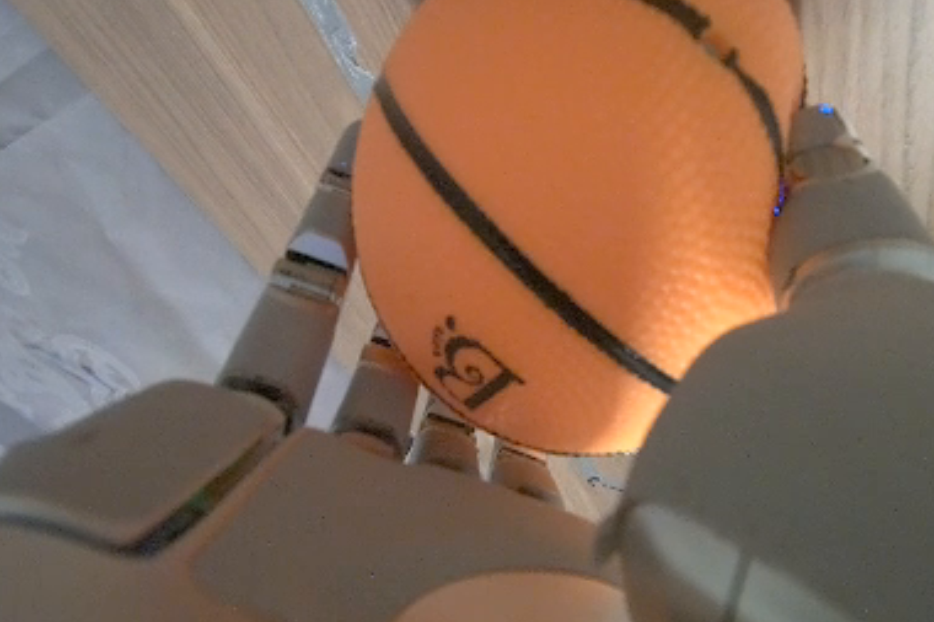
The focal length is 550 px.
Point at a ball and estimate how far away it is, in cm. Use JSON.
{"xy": [566, 170], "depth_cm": 9.1}
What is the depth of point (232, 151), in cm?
35.3
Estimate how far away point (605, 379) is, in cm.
9.8
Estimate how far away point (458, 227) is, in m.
0.097
